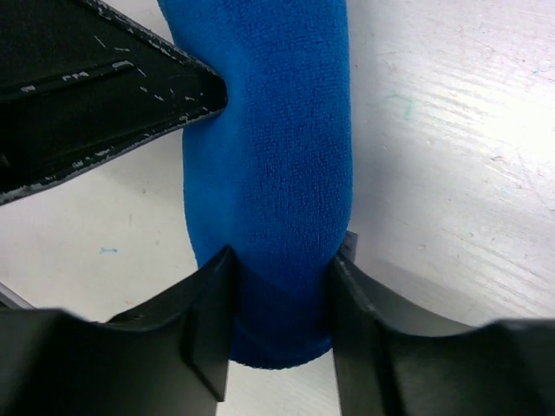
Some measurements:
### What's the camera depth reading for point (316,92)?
around 11.9cm

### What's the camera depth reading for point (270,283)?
around 13.1cm

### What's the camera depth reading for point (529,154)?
around 13.3cm

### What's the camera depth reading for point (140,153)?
around 20.0cm

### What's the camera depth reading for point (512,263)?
around 14.2cm

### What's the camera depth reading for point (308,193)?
around 12.4cm

